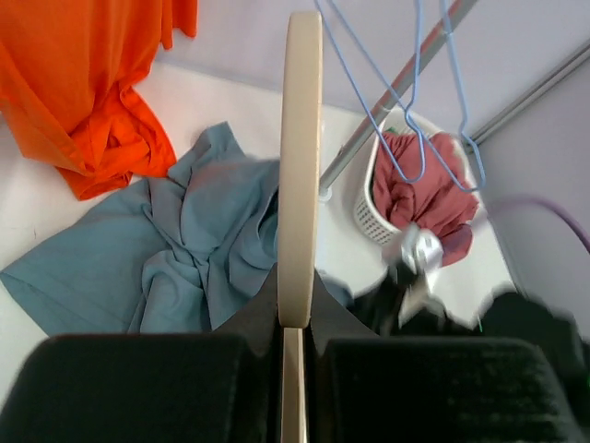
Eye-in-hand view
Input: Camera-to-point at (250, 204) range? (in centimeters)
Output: 57.6
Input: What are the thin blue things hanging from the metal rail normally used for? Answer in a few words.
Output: Hanging up clothes
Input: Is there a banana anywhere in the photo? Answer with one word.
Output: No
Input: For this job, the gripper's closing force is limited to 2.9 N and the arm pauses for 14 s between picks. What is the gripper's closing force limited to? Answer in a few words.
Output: 2.9 N
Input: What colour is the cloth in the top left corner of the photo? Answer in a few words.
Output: Bright orange
